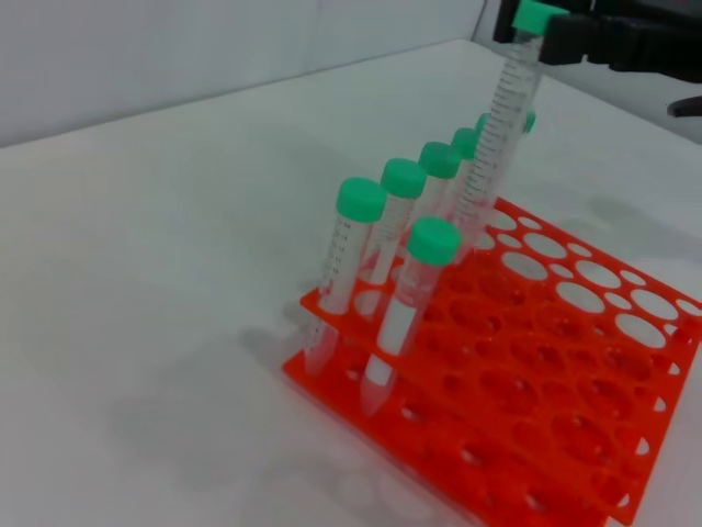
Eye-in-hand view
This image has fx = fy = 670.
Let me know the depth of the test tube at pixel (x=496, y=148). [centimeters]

35.2 centimeters.

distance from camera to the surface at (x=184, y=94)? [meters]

0.576 meters.

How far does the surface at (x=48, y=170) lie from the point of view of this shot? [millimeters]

445 millimeters.

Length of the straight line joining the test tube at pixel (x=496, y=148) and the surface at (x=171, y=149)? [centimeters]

26.2 centimeters.

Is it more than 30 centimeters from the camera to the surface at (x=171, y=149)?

Yes.

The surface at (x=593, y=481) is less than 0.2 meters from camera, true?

No.

